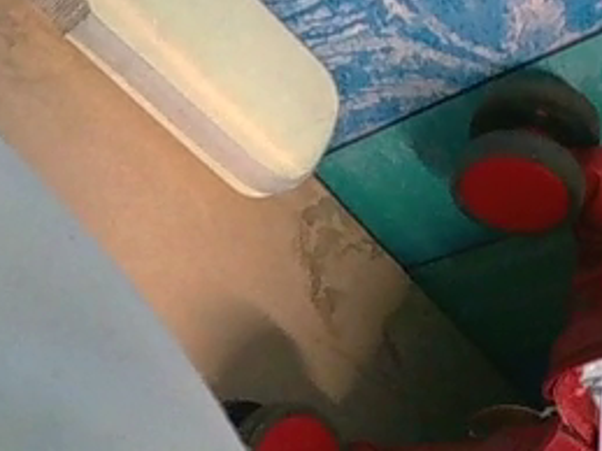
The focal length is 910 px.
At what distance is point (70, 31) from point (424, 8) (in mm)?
156

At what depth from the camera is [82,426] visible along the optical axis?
80 mm

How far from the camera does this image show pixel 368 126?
18.61 inches

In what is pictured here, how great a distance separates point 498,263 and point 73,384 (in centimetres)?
45.3

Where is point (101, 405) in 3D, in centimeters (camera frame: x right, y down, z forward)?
(-1.9, 1.7, 8.2)

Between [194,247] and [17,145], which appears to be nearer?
[17,145]

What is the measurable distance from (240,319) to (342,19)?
14.7 cm

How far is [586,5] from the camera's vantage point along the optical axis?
39.4 cm

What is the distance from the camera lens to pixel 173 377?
88 mm

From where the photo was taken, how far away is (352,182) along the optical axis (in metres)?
0.499

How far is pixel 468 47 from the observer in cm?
42.4

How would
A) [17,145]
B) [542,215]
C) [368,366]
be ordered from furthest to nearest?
[368,366]
[542,215]
[17,145]

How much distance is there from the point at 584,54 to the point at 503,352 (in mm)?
215

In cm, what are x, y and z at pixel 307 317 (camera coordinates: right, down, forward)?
(0.3, 4.6, 45.2)

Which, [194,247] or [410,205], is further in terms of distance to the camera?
[410,205]

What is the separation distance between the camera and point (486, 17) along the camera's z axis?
410mm

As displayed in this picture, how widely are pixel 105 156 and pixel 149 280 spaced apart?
0.185ft

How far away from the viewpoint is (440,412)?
1.675 ft

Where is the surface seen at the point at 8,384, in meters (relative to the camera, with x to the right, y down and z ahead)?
(-0.028, 0.015, 0.084)

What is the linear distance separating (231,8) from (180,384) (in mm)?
330

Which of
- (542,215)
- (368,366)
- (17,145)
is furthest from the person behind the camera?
(368,366)

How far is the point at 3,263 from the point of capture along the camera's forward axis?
94 millimetres

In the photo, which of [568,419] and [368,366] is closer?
[568,419]
